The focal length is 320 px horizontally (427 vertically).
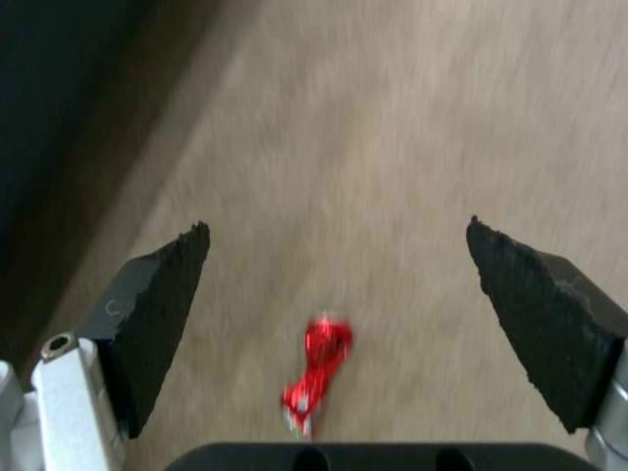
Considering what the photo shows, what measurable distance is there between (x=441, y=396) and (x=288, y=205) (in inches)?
11.63

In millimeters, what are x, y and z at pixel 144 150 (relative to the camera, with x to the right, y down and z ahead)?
(-373, -134, 691)

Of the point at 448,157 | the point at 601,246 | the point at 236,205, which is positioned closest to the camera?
the point at 601,246

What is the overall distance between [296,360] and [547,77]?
0.427 meters

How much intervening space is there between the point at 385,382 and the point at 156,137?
0.608m

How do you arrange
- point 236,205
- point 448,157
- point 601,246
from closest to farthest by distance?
point 601,246, point 448,157, point 236,205

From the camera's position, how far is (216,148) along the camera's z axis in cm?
61.3

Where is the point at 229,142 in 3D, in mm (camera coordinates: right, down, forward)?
(-164, -128, 605)

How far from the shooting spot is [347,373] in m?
0.402

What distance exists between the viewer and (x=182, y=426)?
46.8 centimetres

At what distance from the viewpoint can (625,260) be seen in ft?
1.058

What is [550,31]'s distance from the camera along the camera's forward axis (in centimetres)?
41.5

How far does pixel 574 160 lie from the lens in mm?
364

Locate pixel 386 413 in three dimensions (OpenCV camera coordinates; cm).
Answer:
(8.4, 16.1, 37.1)

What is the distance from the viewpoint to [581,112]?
37.5 centimetres

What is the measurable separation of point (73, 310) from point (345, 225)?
57.9 cm

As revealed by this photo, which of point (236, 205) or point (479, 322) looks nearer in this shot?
point (479, 322)

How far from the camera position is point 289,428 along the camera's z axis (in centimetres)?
41.1

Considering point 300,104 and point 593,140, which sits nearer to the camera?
point 593,140

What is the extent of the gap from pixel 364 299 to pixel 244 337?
18.6cm

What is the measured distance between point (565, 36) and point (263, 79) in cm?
46.9

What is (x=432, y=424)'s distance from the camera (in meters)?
0.350

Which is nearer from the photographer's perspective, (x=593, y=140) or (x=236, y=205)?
(x=593, y=140)
